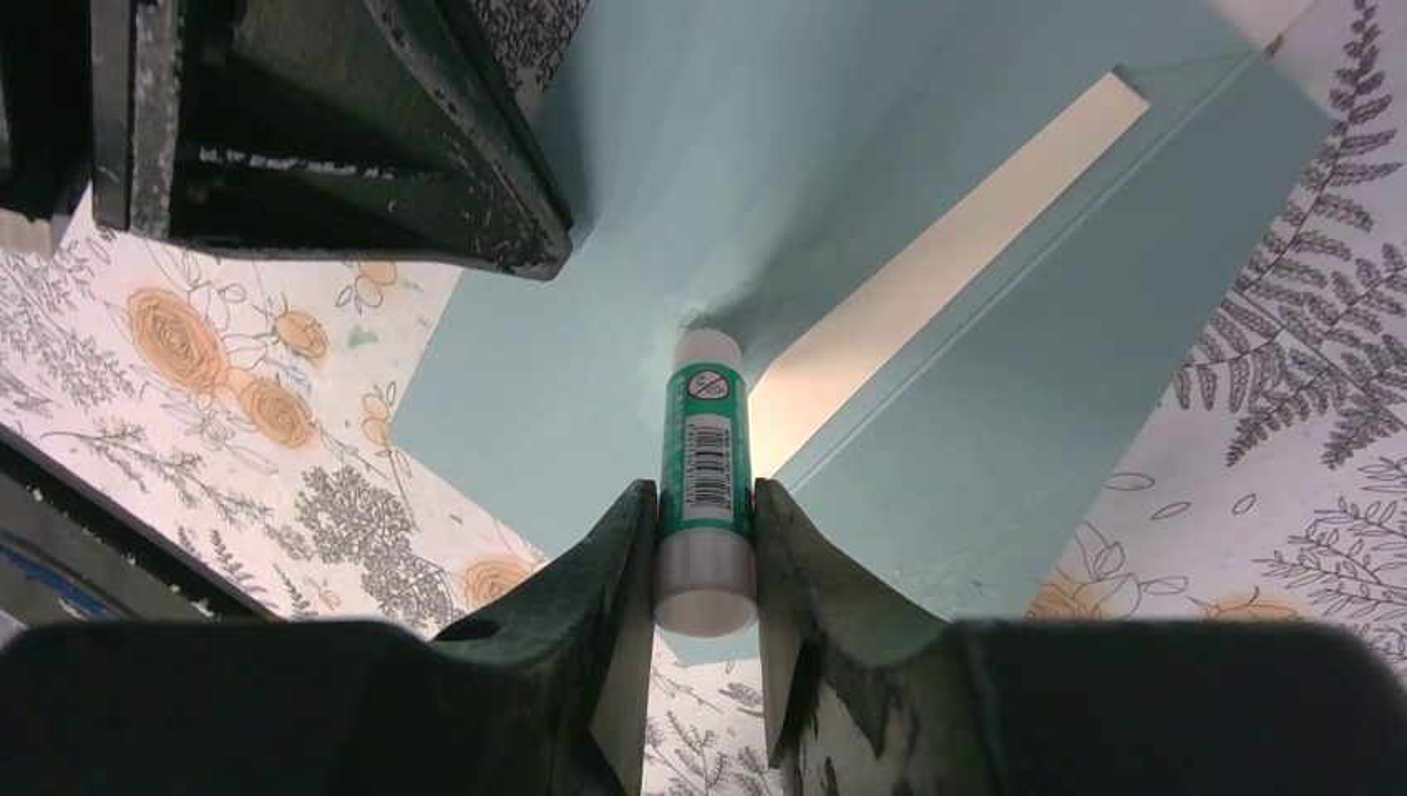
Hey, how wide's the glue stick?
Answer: 1.8 cm
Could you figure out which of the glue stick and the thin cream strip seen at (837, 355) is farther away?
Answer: the thin cream strip
